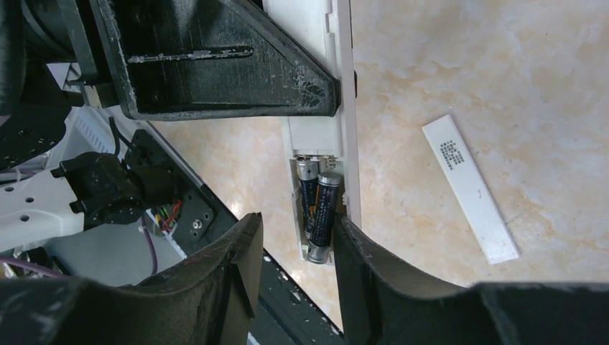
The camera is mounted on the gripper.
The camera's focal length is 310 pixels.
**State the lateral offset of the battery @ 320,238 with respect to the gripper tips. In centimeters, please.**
1.1 cm to the right.

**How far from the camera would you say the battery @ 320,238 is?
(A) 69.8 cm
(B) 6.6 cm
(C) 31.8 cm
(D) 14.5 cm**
D

